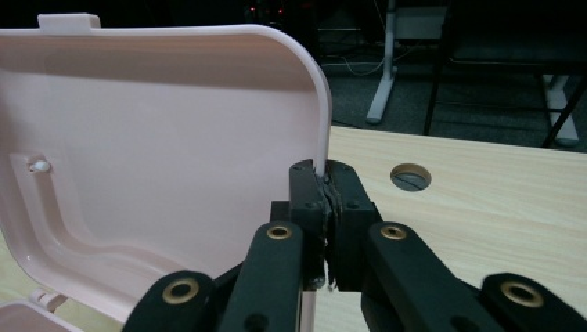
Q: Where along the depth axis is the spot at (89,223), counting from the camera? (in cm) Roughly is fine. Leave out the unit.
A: 20
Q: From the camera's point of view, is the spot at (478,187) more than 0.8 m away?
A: No
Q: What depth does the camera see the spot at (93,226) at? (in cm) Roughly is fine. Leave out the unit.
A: 20
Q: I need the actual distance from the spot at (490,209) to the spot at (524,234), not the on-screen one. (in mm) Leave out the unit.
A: 38
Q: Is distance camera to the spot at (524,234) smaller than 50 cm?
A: Yes
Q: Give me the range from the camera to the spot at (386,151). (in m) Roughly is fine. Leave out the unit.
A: 0.43
